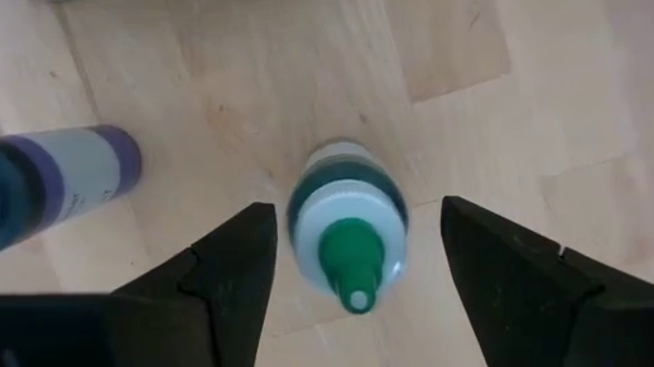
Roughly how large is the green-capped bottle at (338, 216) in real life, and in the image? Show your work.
Physical size ≈ 3.3 cm
Edge pixels: (299, 183), (402, 269)
Apparent size = √((402 − 299)² + (269 − 183)²) = 134 px
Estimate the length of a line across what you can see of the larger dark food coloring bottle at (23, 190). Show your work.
Physical size ≈ 3.2 cm
Edge pixels: (14, 136), (32, 235)
Apparent size = √((32 − 14)² + (235 − 136)²) = 101 px
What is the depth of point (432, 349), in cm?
19.7
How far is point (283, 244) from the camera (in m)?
0.196
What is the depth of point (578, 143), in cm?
18.7
